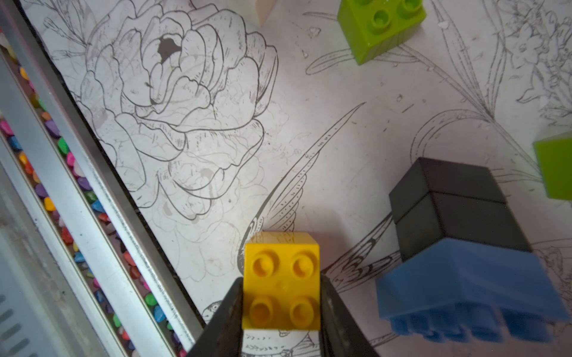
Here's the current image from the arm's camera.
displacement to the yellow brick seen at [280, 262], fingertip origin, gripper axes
0.1 cm left, 1.9 cm up, 0.2 cm back
